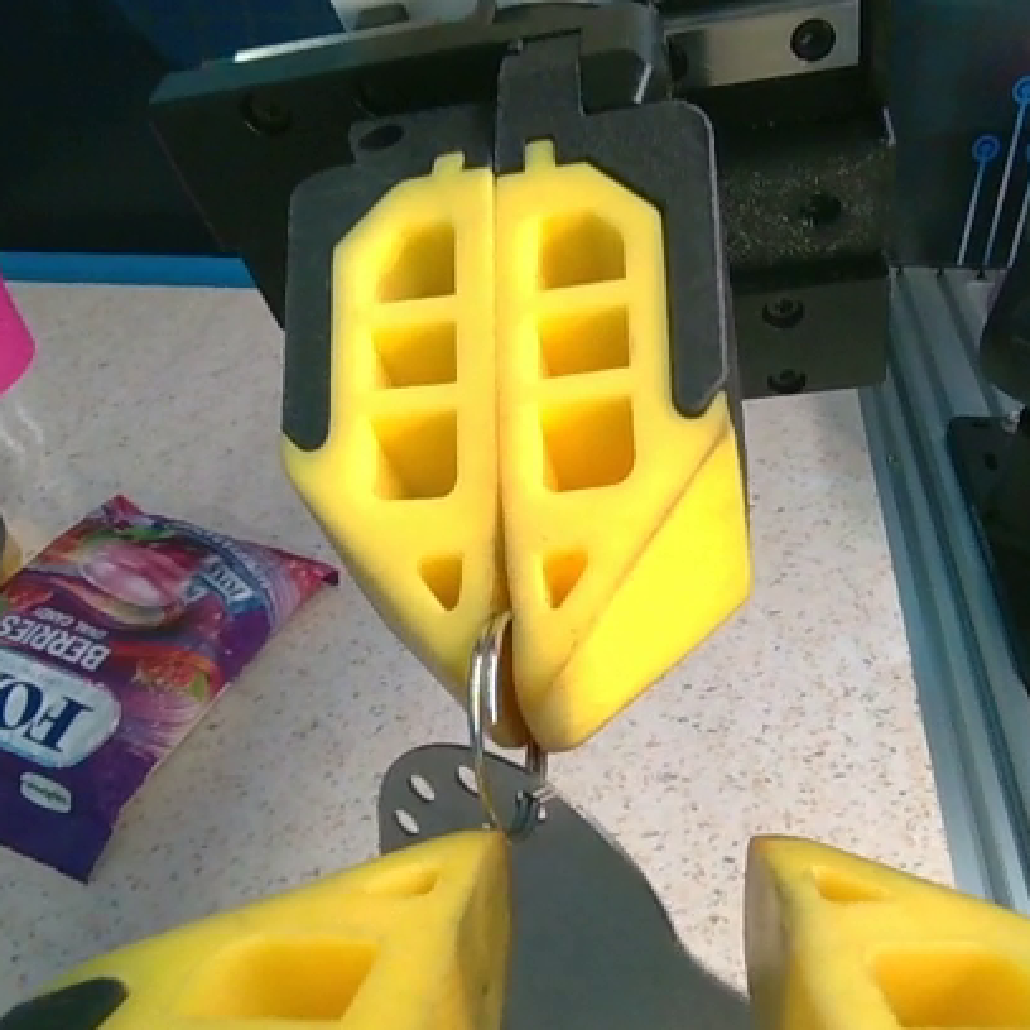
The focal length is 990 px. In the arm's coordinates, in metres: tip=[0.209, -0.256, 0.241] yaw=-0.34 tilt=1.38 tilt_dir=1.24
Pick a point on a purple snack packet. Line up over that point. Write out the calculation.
Purple snack packet: pixel (26, 720)
Where the gripper would land: below the image
Gap right in the image: about -0.231 m
Gap up in the image: about 0.189 m
Image right, in the arm's axes = (cos(yaw), sin(yaw)) = (cos(-0.34), sin(-0.34)) = (0.943, -0.333)
Image up, in the arm's axes = (-sin(yaw), cos(yaw)) = (0.333, 0.943)
Move = gap right * image right + gap up * image up = -0.231 * (0.943, -0.333) + 0.189 * (0.333, 0.943) = (-0.155, 0.255) m
New position = tip + move = (0.209, -0.256) + (-0.155, 0.255) = (0.054, -0.001) m
Distance to move = sqrt((-0.155)^2 + 0.255^2) = 0.298 m
Lined up to begin with (within 0.02 m)? 0.298 >= 0.02, so no
